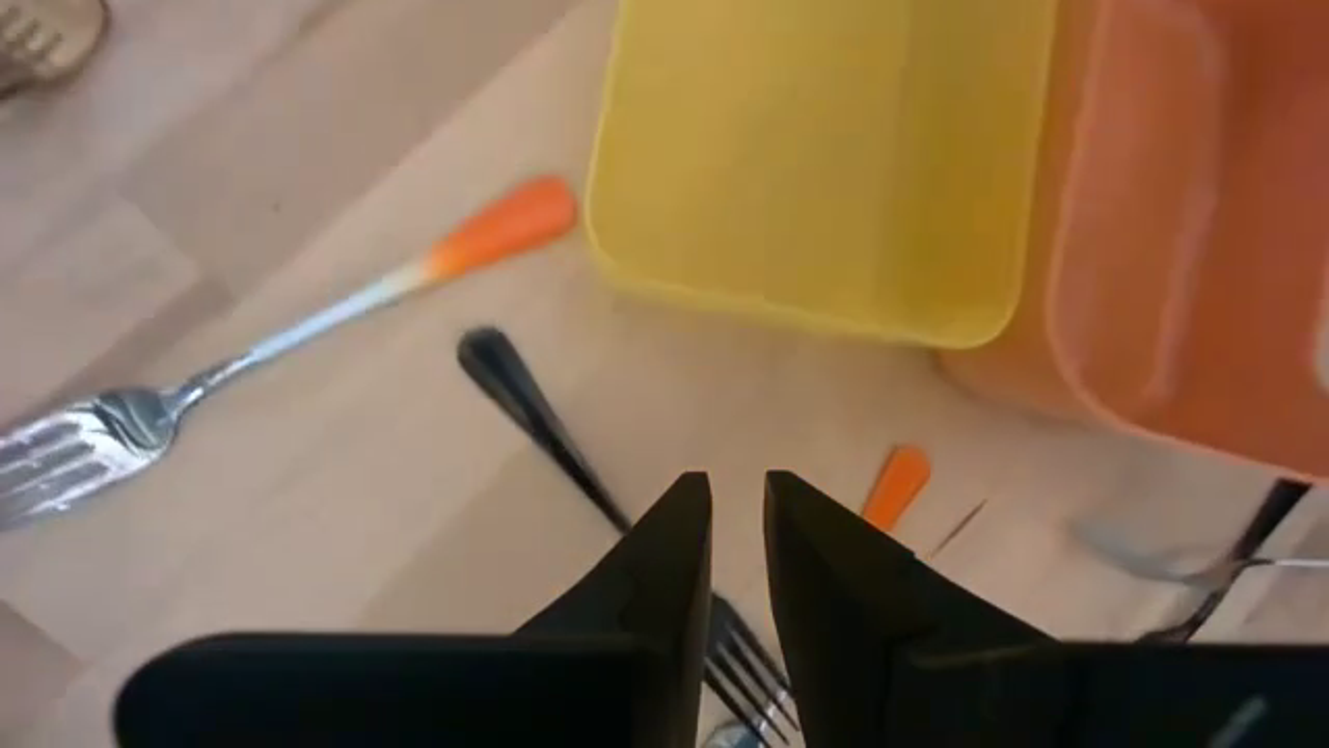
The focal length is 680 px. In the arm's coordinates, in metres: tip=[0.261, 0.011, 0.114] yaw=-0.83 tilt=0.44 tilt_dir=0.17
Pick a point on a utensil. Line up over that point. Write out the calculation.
Utensil: at (104, 437)
Where the gripper would land: (610, 444)
Offset right in the image ≈ -0.155 m
Offset up in the image ≈ 0.006 m
Image right, in the arm's axes = (cos(yaw), sin(yaw)) = (cos(-0.83), sin(-0.83)) = (0.675, -0.738)
Image up, in the arm's axes = (-sin(yaw), cos(yaw)) = (0.738, 0.675)
Move = offset right · image right + offset up · image up = -0.155 · (0.675, -0.738) + 0.006 · (0.738, 0.675) = (-0.100, 0.118) m
Target = tip + move = (0.261, 0.011) + (-0.100, 0.118) = (0.161, 0.129) m
Length of the move = √((-0.100)² + 0.118²) = 0.155 m
Lined up already (within 0.02 m)? 0.155 ≥ 0.02, so no
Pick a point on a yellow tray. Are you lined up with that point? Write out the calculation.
Yellow tray: at (810, 198)
Where the gripper would land: (610, 444)
Offset right in the image ≈ 0.074 m
Offset up in the image ≈ 0.090 m
Image right, in the arm's axes = (cos(yaw), sin(yaw)) = (cos(-0.83), sin(-0.83)) = (0.675, -0.738)
Image up, in the arm's axes = (-sin(yaw), cos(yaw)) = (0.738, 0.675)
Move = offset right · image right + offset up · image up = 0.074 · (0.675, -0.738) + 0.090 · (0.738, 0.675) = (0.116, 0.006) m
Target = tip + move = (0.261, 0.011) + (0.116, 0.006) = (0.377, 0.017) m
Length of the move = √(0.116² + 0.006²) = 0.116 m
Lined up (within 0.02 m)? 0.116 ≥ 0.02, so no
